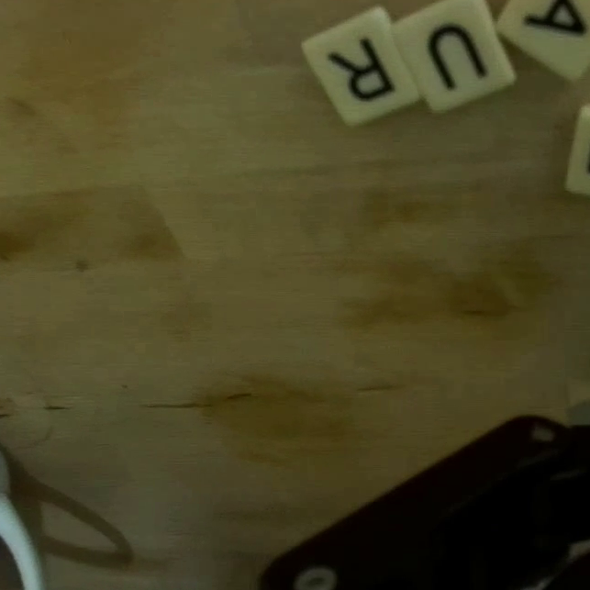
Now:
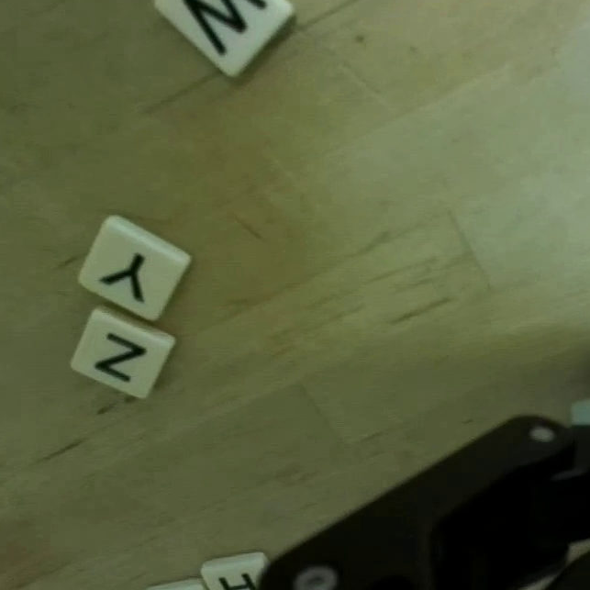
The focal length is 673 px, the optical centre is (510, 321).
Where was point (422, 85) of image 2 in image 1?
out of view
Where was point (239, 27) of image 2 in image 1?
out of view
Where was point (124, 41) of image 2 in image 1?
out of view
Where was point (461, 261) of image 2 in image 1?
out of view
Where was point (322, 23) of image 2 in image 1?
out of view
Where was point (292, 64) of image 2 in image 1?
out of view
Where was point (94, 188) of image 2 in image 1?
out of view
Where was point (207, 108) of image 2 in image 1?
out of view
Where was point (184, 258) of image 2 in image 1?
out of view
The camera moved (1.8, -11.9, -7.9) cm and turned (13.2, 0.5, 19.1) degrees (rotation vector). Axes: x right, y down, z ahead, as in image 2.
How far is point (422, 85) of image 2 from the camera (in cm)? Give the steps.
Match in image 1: out of view, so can't triangulate
Depth ~ 14.1 cm
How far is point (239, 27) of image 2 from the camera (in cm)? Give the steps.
Match in image 1: out of view, so can't triangulate
Depth ~ 13.0 cm
